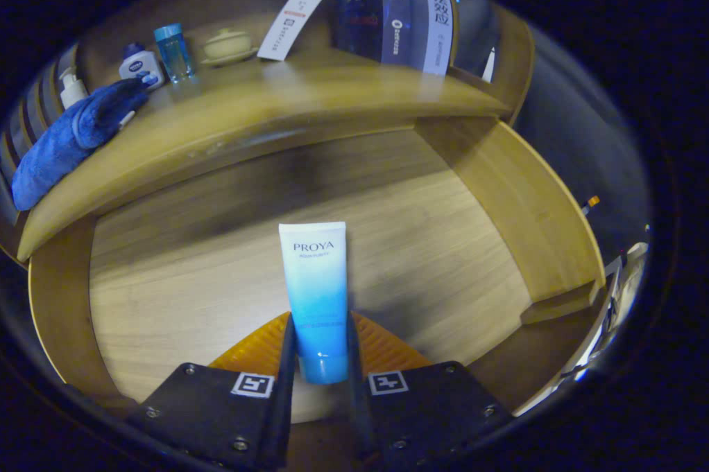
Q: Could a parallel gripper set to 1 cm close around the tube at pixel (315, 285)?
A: No.
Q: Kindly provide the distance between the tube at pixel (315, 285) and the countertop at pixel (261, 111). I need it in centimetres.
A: Approx. 11.8 cm.
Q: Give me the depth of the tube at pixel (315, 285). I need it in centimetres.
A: Approx. 12.2 cm.
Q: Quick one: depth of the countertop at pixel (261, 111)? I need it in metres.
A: Approx. 0.111 m.
